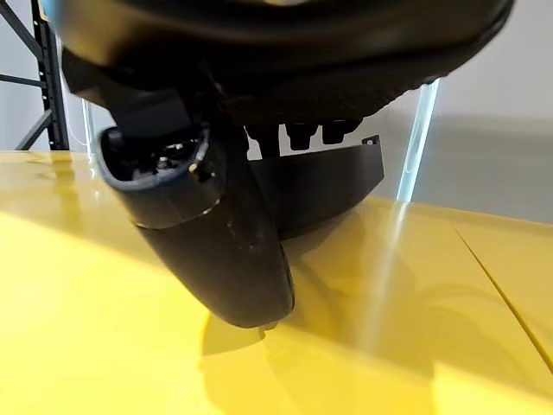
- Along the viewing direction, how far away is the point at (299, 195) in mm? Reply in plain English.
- It's 103 millimeters away.
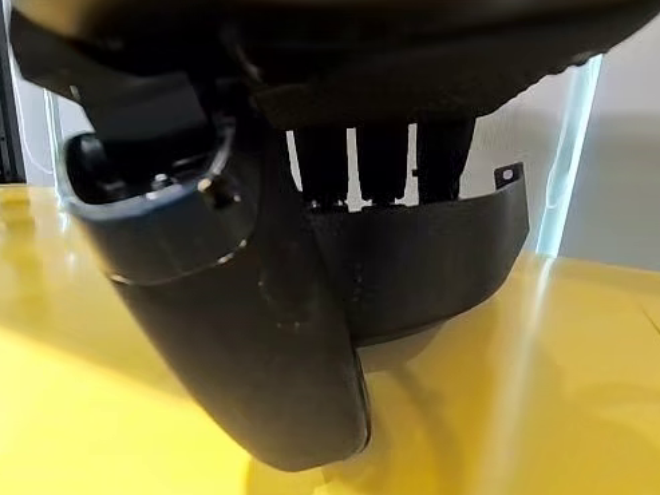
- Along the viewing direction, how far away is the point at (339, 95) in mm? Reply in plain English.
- It's 67 millimeters away.
